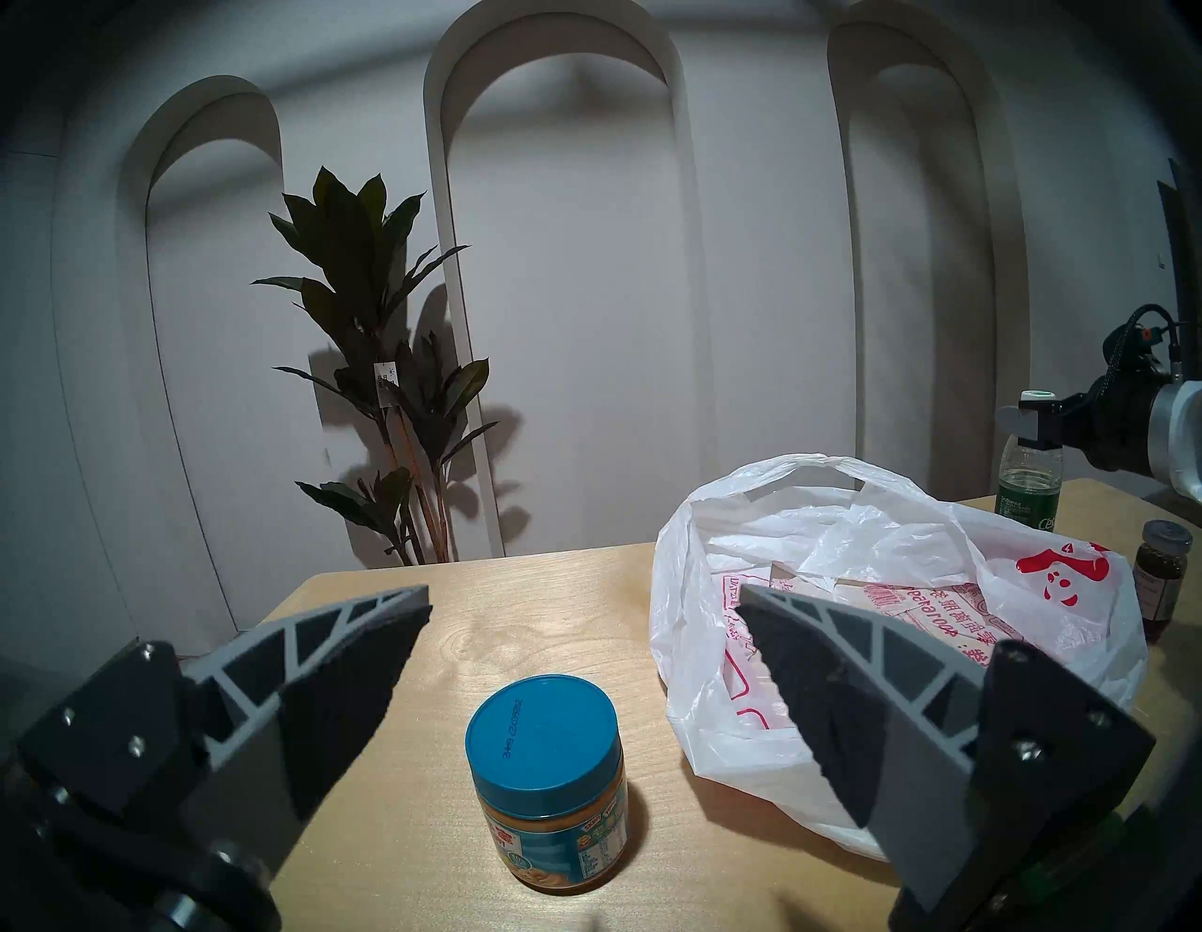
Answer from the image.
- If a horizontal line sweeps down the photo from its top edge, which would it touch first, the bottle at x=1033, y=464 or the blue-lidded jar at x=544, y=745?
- the bottle
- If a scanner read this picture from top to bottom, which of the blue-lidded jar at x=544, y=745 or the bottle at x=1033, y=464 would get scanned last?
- the blue-lidded jar
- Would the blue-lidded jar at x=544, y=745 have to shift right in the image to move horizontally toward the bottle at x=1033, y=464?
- yes
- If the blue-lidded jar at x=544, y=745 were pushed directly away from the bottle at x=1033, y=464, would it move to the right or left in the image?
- left
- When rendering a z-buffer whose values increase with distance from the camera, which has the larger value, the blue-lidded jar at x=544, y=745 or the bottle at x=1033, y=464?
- the bottle
